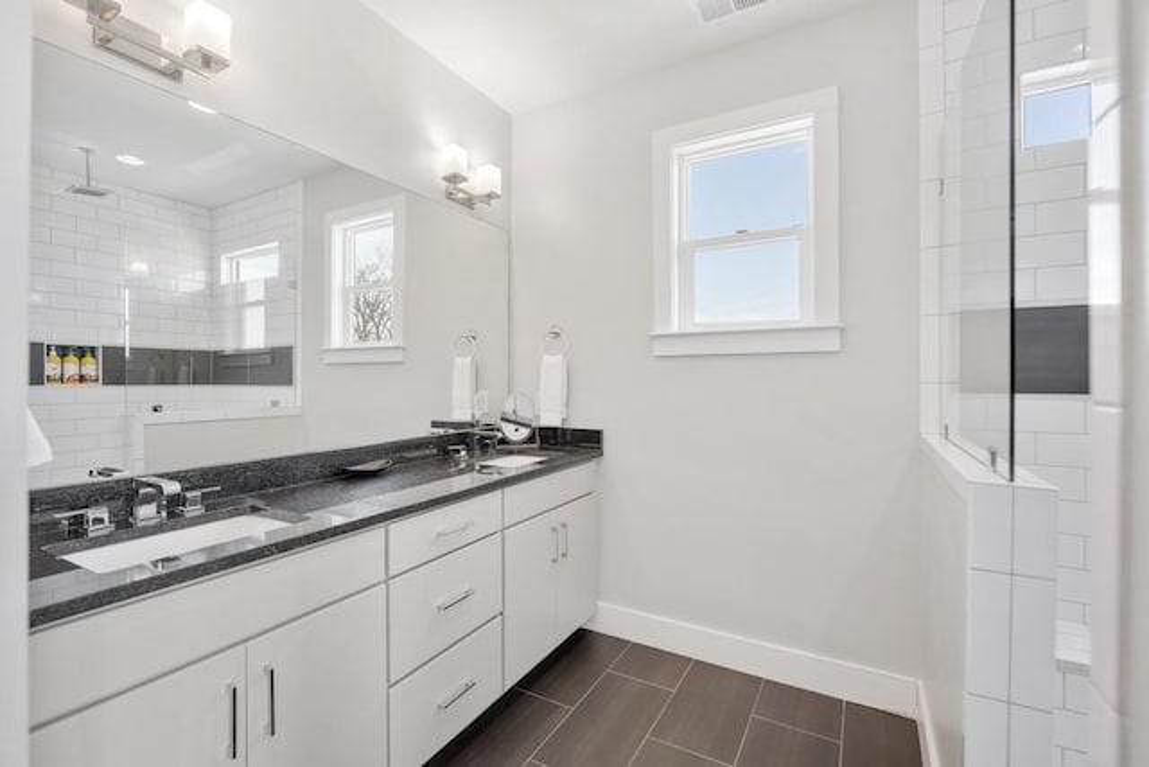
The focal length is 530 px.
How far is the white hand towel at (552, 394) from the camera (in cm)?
268.0
